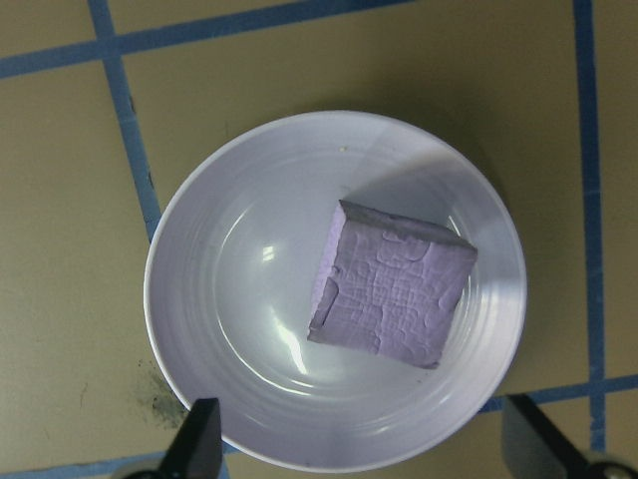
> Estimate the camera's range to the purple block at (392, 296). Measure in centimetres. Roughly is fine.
21
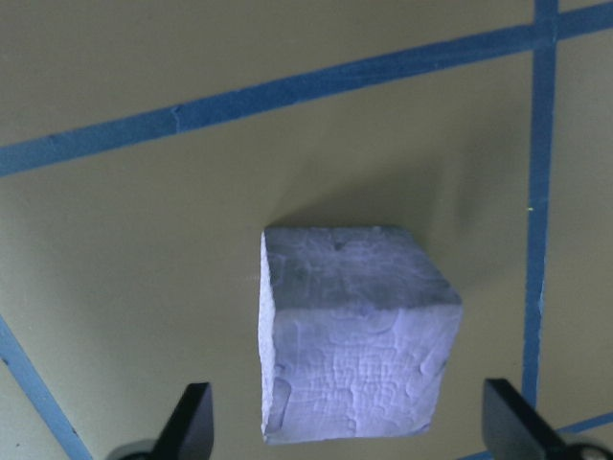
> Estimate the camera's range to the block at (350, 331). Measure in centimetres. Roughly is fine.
14
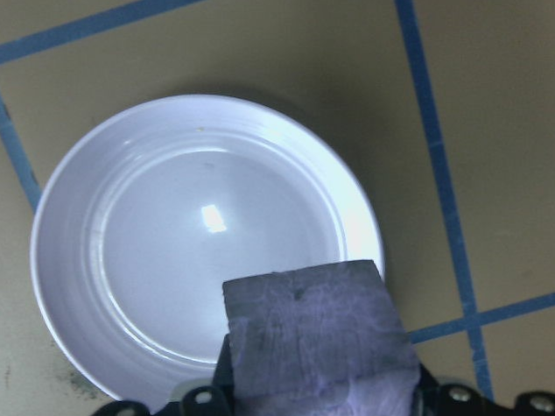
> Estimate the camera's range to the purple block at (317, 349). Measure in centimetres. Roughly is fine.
13
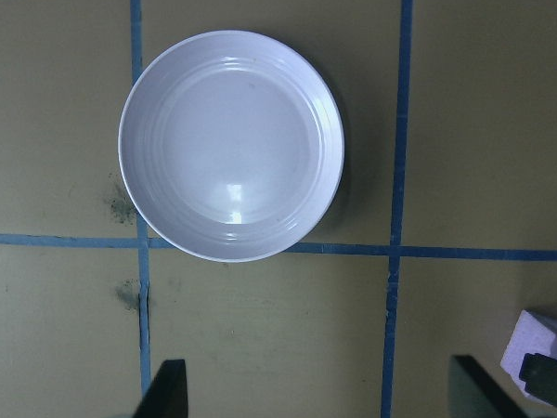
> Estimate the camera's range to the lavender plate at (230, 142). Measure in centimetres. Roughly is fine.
40
